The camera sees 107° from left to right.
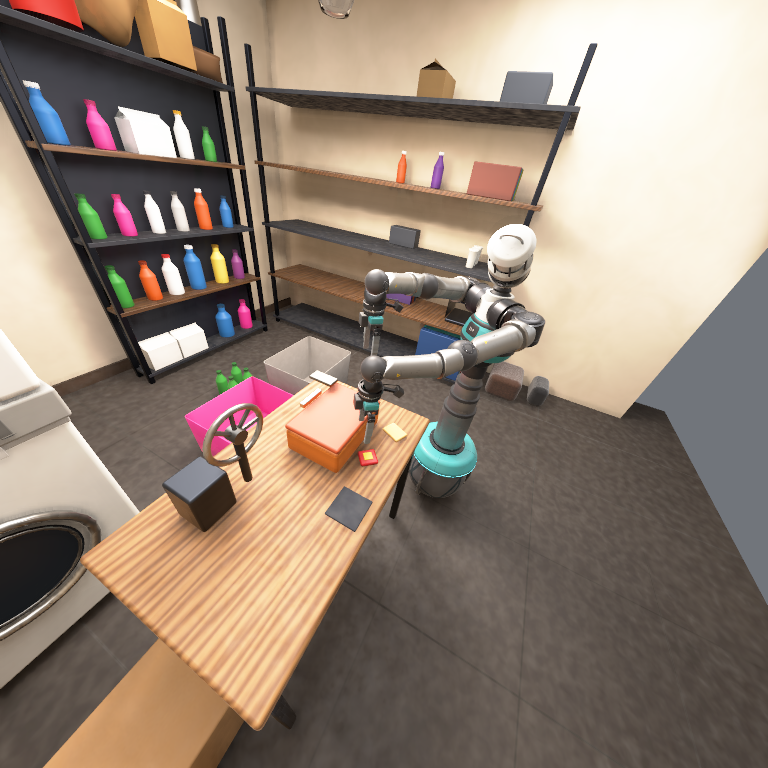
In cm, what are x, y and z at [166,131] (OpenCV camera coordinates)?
(-133.7, -155.2, 172.5)

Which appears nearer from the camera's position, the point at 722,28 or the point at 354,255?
the point at 722,28

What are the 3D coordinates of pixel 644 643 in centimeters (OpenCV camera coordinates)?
(115.1, 114.7, 124.0)

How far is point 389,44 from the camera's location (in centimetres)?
201.3

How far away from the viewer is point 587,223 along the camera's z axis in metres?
2.010

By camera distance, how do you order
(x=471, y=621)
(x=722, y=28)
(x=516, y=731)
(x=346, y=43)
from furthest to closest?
(x=346, y=43) → (x=722, y=28) → (x=471, y=621) → (x=516, y=731)

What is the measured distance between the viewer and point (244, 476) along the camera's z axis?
76.7 centimetres

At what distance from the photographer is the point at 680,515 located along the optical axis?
1.799 metres

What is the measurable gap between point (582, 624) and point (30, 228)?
3.518 meters

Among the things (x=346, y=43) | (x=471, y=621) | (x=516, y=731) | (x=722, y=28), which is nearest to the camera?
(x=516, y=731)

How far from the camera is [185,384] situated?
7.249 feet

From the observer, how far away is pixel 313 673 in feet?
3.426

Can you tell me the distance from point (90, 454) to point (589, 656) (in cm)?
202.9

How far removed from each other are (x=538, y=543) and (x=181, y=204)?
3.144m

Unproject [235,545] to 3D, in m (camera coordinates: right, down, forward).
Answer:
(-0.364, 0.396, 0.689)

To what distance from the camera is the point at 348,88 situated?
2.251 metres

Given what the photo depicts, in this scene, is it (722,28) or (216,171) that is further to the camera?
(216,171)

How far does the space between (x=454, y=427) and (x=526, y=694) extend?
1.033 metres

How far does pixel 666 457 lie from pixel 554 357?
3.669 ft

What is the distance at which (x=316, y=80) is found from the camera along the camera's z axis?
2322 millimetres

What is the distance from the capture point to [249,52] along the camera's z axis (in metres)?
2.005

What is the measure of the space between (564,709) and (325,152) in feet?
12.654
